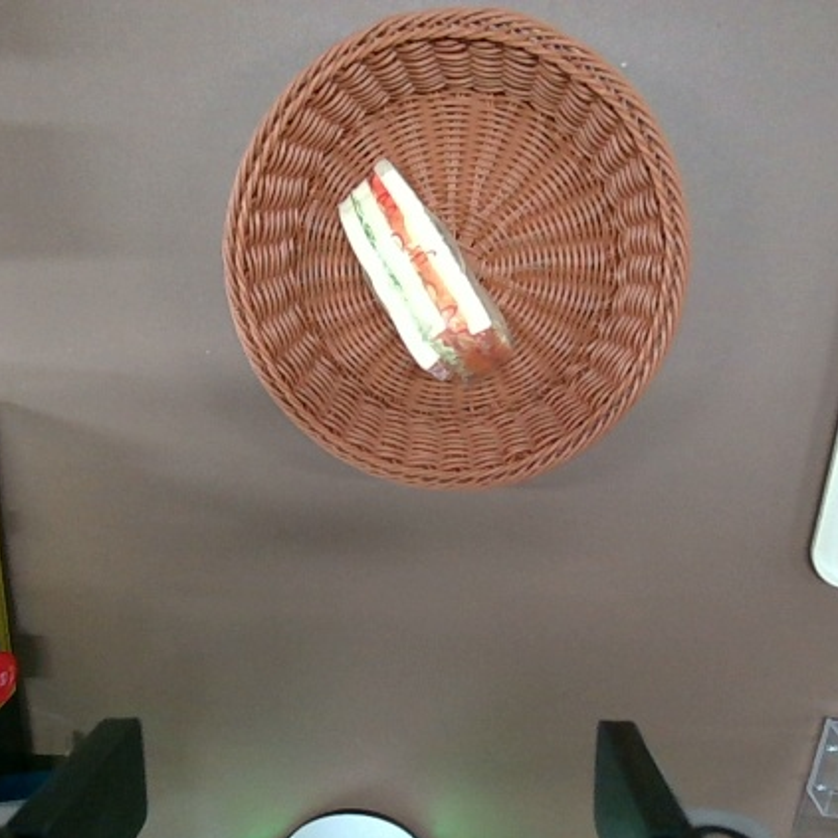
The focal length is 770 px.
From the camera's view, to reach the basket at pixel 585,375, which way must the sandwich travel horizontally?
Answer: Right
Is the sandwich less than 7 cm in width? Write 1 for yes and 0 for no.
Answer: 1
